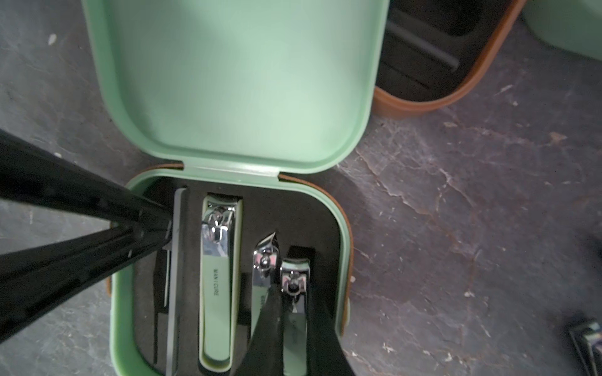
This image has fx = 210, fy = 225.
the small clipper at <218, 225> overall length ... 77 mm
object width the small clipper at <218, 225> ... 15 mm
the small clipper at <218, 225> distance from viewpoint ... 97 mm
